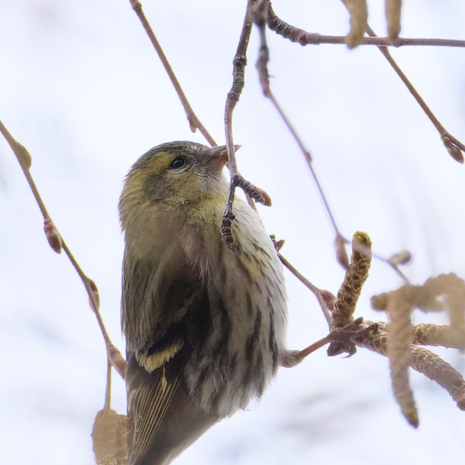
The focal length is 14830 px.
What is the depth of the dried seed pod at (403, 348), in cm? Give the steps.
Opposite edges: (407, 286), (407, 421)
Real span ≈ 2.8 cm
Span in pixels = 421 − 286 = 135 px
Distance from the camera = focal length × real span / span in pixels = 14830 × 2.8 / 135 = 307.6 cm
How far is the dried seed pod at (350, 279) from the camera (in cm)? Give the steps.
Opposite edges: (366, 233), (340, 327)
Real span ≈ 2.5 cm
Span in pixels = √((366 − 340)² + (327 − 233)²) = 98 px
Distance from the camera = focal length × real span / span in pixels = 14830 × 2.5 / 98 = 378.3 cm
